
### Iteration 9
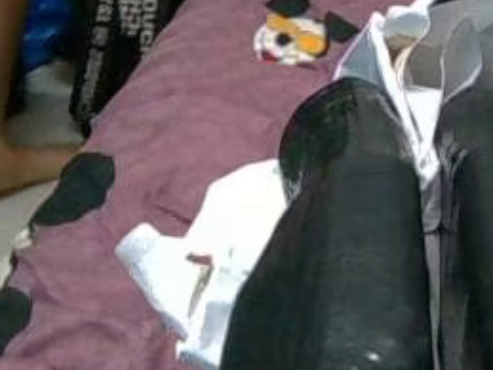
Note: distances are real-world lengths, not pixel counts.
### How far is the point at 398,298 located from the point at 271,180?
about 4.6 centimetres

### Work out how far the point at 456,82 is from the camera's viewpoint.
about 10.2 centimetres

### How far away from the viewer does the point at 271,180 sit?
about 10.5 centimetres


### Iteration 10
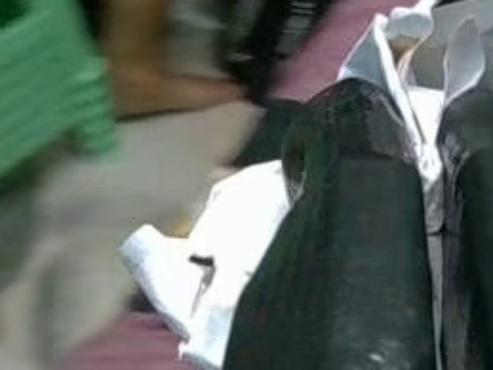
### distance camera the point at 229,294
about 10.1 centimetres

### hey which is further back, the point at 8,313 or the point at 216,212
the point at 8,313

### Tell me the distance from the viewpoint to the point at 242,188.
about 10.8 centimetres

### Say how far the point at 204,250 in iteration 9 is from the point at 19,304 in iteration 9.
about 50.5 centimetres

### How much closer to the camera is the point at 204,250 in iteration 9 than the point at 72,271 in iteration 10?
97.9 centimetres

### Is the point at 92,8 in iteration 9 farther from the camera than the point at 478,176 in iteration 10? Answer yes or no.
yes

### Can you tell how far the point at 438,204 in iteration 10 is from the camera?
about 8.5 centimetres

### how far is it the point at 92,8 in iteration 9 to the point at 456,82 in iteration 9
about 115.9 centimetres

